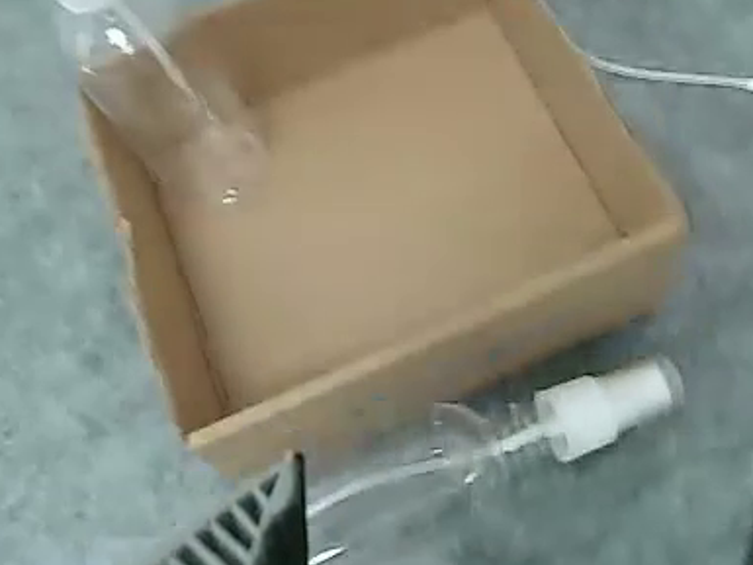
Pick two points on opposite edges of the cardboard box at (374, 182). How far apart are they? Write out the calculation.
Actual size: about 16.1 cm
Edges: (133, 291), (595, 84)
Size in the image = sqrt((595 - 133)^2 + (291 - 84)^2) = 506 px
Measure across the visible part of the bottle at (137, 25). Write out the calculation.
Actual size: about 3.6 cm
Edges: (76, 63), (176, 2)
Size in the image = sqrt((176 - 76)^2 + (63 - 2)^2) = 117 px
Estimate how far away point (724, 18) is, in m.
0.336
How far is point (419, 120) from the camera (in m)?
0.341
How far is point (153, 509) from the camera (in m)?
0.303
